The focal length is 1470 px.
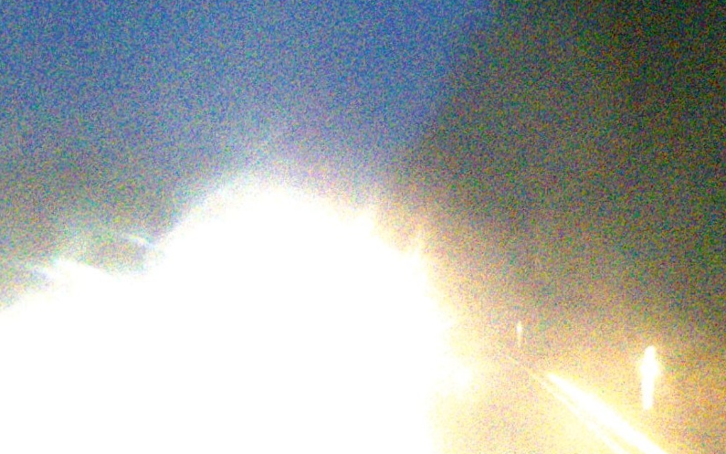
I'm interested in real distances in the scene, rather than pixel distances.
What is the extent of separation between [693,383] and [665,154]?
1260 centimetres

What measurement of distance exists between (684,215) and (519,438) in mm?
20608

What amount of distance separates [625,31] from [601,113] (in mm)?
7026

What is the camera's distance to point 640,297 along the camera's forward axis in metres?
45.6

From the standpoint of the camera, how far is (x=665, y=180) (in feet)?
122

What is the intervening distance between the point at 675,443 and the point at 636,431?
202cm

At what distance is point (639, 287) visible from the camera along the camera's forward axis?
45712 mm

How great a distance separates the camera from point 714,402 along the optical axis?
23182mm

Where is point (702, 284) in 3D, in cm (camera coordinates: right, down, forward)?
(844, 135, 3612)

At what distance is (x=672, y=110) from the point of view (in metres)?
38.9

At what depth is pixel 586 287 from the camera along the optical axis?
2155 inches

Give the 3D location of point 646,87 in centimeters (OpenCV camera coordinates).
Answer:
(811, -385, 4204)

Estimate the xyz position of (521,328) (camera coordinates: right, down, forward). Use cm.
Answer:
(633, 383, 5843)

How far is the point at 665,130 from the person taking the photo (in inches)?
1510

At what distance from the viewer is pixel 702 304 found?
34558mm

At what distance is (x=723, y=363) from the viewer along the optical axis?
2738 centimetres
